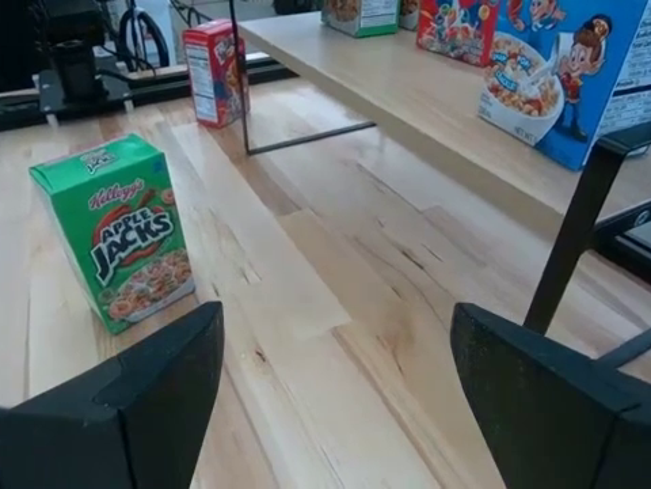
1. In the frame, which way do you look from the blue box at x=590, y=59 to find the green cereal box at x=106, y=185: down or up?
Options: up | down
down
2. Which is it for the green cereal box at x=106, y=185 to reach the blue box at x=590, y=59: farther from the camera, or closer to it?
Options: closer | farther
closer
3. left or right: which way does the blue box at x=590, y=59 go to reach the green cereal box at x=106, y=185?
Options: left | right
left
